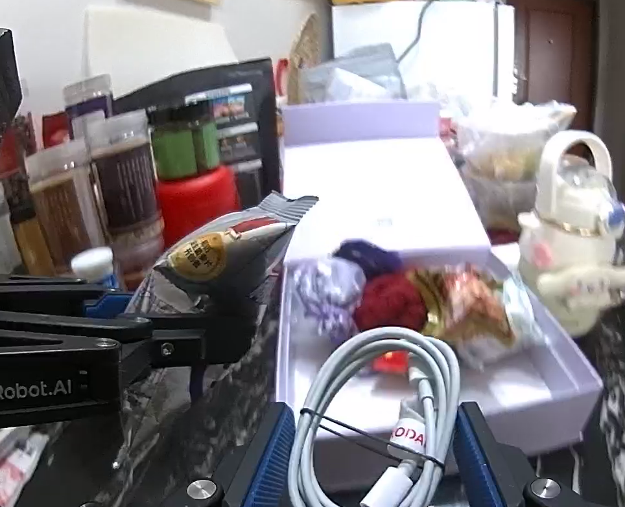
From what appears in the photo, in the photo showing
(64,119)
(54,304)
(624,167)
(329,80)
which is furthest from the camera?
(624,167)

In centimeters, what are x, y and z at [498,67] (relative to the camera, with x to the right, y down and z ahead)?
(48.0, -52.6, 92.1)

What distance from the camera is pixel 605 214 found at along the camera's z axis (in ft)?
0.87

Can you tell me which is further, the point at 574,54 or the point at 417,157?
the point at 574,54

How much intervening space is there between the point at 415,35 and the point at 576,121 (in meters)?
3.16

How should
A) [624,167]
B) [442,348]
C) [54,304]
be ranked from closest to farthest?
[442,348], [54,304], [624,167]

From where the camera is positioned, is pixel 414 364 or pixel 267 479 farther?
pixel 414 364

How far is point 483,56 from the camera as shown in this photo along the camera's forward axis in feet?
3.02

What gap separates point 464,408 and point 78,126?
437mm

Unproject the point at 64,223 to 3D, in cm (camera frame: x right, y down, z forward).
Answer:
(-20.8, -3.1, 28.8)

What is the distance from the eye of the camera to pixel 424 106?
0.52m

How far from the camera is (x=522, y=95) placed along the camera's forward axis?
3240mm

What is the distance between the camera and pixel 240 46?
78.2 cm

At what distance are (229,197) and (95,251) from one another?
0.18 meters

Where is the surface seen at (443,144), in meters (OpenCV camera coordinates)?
(0.189, -0.167, 0.556)

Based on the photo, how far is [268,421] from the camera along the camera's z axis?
0.10 meters

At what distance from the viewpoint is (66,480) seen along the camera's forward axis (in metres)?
0.24

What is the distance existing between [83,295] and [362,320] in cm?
22.5

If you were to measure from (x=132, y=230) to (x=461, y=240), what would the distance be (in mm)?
331

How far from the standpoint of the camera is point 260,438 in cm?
9.5

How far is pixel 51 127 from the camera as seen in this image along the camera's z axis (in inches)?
15.99

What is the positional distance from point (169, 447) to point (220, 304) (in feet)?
0.65

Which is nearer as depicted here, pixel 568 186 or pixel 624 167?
pixel 568 186
